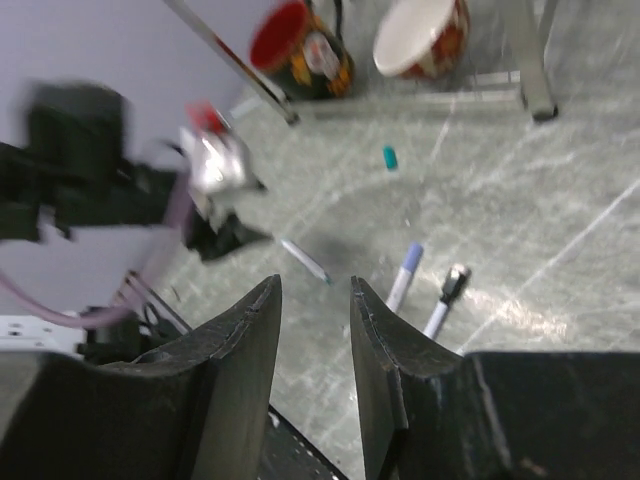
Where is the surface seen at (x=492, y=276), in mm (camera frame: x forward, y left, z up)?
(359, -151, -35)

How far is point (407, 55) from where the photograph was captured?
1.503 feet

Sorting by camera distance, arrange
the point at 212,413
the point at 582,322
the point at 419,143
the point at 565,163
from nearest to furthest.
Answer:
the point at 212,413
the point at 582,322
the point at 565,163
the point at 419,143

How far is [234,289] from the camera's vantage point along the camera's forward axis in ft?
1.886

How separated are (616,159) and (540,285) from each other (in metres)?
0.127

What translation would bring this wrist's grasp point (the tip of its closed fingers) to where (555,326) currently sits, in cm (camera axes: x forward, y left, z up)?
(16.4, -18.8, -5.3)

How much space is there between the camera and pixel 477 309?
0.356 m

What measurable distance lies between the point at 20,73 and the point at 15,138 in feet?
0.325

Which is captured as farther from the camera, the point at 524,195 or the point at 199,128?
the point at 524,195

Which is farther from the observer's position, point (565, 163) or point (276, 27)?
point (276, 27)

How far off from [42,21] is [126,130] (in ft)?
1.547

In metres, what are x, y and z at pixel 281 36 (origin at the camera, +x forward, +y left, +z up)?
(0.550, 0.065, 0.284)

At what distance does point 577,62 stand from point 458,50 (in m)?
0.117

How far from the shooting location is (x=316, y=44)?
1.632 ft

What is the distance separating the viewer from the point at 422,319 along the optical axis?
38.3 centimetres

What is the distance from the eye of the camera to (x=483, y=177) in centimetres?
40.3

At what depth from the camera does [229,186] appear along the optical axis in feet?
1.009

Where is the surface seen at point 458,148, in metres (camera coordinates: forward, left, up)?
(0.435, -0.145, 0.099)

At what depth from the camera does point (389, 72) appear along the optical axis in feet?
1.445

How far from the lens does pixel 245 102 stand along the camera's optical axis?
781mm

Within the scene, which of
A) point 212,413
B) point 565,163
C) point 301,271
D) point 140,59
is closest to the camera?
point 212,413

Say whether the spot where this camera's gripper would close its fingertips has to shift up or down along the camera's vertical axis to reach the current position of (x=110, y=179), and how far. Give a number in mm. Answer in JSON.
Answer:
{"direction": "up", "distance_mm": 67}

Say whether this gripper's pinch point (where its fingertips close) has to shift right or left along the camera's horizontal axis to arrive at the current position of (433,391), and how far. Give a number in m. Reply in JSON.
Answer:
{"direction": "right", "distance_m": 0.017}

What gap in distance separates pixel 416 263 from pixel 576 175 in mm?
165

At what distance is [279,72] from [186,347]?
1.604 feet

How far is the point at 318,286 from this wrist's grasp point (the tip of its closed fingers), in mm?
333

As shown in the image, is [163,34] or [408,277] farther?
[163,34]
